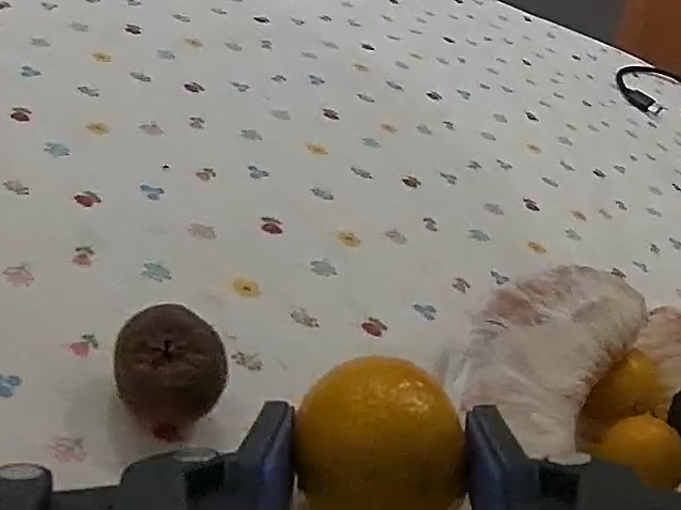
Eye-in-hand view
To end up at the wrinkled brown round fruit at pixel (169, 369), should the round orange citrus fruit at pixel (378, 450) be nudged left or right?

Left.

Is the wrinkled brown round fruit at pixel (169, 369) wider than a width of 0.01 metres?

Yes.

